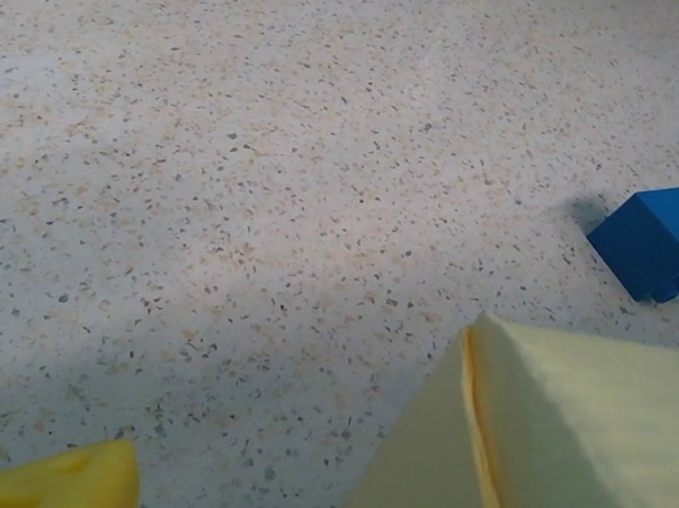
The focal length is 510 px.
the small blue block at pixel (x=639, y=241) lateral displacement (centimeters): right by 16.2
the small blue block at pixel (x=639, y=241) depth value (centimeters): 22.4
